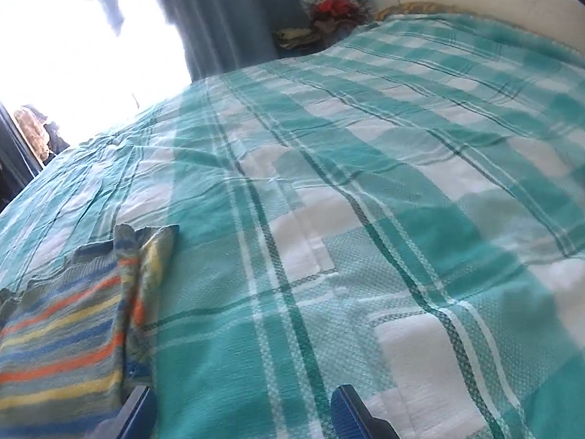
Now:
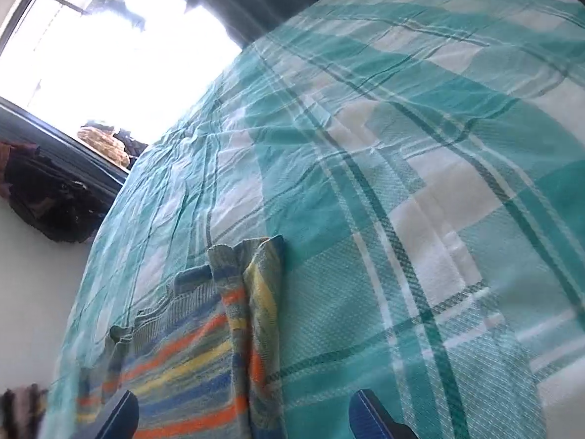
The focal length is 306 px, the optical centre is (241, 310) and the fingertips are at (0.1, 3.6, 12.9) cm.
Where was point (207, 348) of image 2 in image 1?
[95, 302]
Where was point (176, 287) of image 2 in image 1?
[75, 258]
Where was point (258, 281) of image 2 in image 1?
[152, 253]
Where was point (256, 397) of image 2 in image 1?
[133, 334]
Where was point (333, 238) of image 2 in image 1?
[221, 233]
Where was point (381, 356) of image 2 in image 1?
[245, 311]
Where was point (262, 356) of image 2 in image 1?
[144, 305]
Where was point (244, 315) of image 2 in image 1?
[134, 276]
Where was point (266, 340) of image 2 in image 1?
[149, 294]
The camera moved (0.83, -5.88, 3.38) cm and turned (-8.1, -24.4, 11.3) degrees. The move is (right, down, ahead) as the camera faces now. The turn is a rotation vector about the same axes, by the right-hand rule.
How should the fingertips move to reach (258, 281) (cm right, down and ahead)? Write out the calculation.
Same point in image 1: (152, 253)
Lens distortion: small
With the camera's turn undone = (152, 253) rotated by (8.1, 24.4, -11.3) degrees = (270, 215)
Shift in y = 215 - 281 = -66 px
Pixels from centre = 215 - 310 = -95 px
Depth = (focal length × move down - pixels from centre × move ahead) / shift = (306 × (-5.88) - (-95) × 3.38) / (-66) = (-1799.28 - (-321.1)) / (-66) = -1478.18 / (-66) = 22.4 cm
Right of the camera = (x - centre x) × depth / focal length = (258 - 241) × 22.4 / 306 = 1.2 cm
Down from the camera = (y - centre y) × depth / focal length = (281 - 310) × 22.4 / 306 = -2.1 cm
Offset = (right, down, depth) - fingertips = (1.2, -2.1, 22.4) - (0.1, 3.6, 12.9) = (1.1, -5.7, 9.5) cm
Would closing now pinch that exact spot? no
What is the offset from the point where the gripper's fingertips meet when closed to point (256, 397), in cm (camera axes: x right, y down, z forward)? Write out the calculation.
Same point in image 1: (133, 334)
Lens distortion: small
With the camera's turn undone = (133, 334) rotated by (8.1, 24.4, -11.3) degrees = (269, 297)
Shift in y = 297 - 397 = -100 px
Pixels from centre = 297 - 310 = -13 px
Depth = (focal length × move down - pixels from centre × move ahead) / shift = (306 × (-5.88) - (-13) × 3.38) / (-100) = (-1799.28 - (-43.94)) / (-100) = -1755.34 / (-100) = 17.6 cm
Right of the camera ≈ 0.9 cm
Down from the camera ≈ 5.2 cm
Offset = (right, down, depth) - fingertips = (0.9, 5.2, 17.6) - (0.1, 3.6, 12.9) = (0.8, 1.6, 4.7) cm
Would closing now pinch that exact spot? no
